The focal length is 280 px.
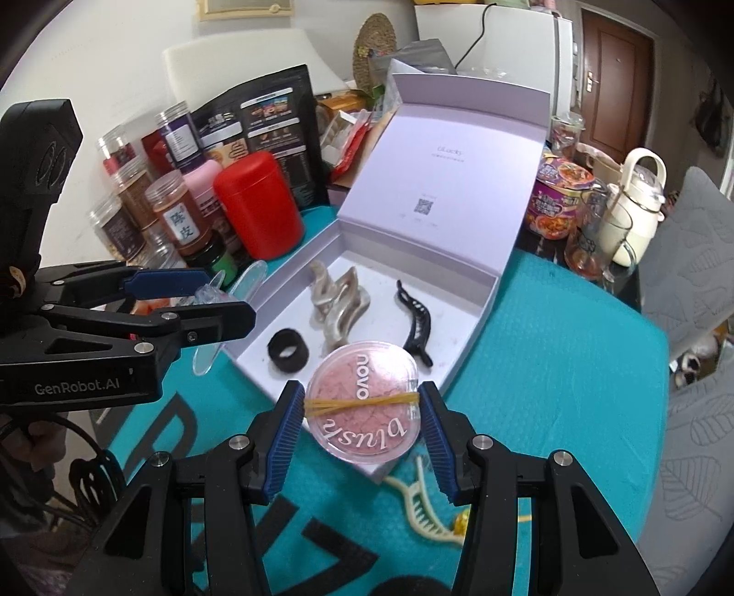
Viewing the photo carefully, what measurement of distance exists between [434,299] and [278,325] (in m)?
0.19

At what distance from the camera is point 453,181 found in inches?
11.51

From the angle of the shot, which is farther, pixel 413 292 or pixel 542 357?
pixel 413 292

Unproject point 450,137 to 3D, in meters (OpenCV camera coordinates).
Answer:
(0.116, -0.226, 0.302)

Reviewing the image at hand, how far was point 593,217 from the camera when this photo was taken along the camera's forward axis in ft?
0.84

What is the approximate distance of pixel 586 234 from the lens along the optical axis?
0.885 ft

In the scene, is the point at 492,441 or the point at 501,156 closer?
the point at 492,441

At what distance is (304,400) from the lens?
0.386ft

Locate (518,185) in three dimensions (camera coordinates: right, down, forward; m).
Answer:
(0.175, -0.142, 0.257)

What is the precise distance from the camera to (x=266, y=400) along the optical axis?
0.925 ft

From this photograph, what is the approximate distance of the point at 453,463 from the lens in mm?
70

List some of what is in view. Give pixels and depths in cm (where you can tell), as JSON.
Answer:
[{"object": "round pink blush compact", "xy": [363, 407], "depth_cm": 11.3}, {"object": "yellow hairpin", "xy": [464, 523]}, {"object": "cream comb clip", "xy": [420, 504], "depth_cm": 18.9}, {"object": "black hair ring", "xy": [288, 351]}]

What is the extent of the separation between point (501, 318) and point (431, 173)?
0.19m

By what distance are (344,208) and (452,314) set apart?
19.4cm

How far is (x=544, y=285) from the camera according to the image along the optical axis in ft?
0.98

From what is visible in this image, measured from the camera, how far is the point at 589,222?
261 millimetres

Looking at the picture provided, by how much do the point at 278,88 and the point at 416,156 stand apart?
0.24 meters

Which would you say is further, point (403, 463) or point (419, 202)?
point (419, 202)
